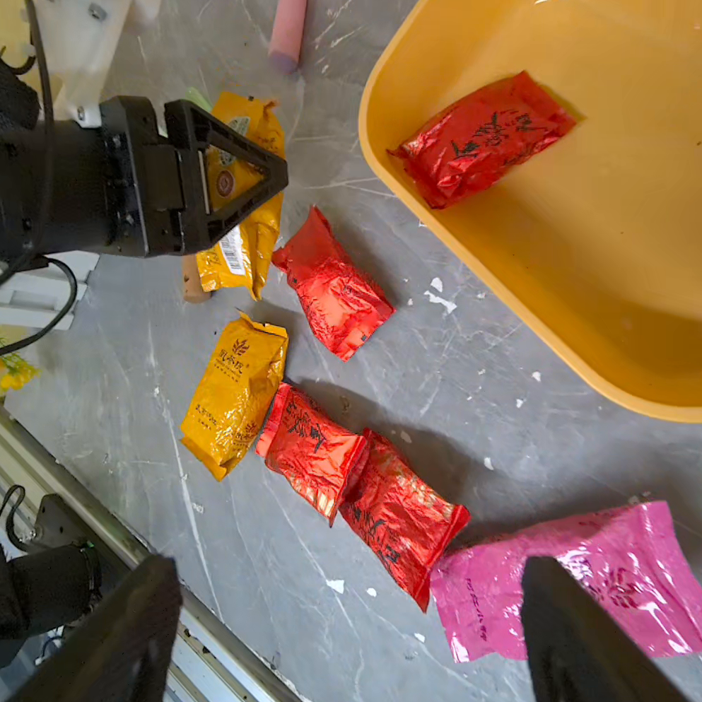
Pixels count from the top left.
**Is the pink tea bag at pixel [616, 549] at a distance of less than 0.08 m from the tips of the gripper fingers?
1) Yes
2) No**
2

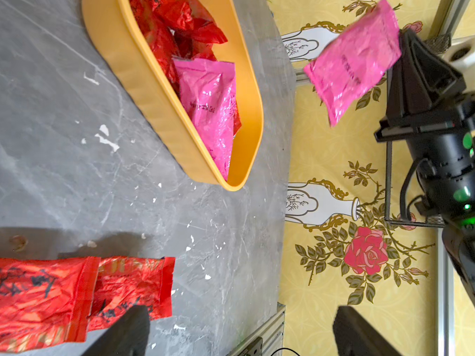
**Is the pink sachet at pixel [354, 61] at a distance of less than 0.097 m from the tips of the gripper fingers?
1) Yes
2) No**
2

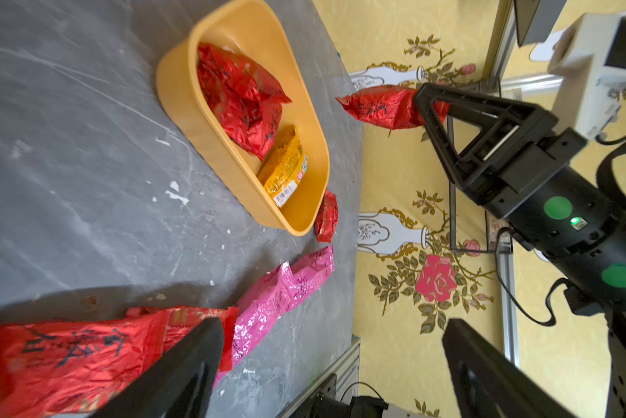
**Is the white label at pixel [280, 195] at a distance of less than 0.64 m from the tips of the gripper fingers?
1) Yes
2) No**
1

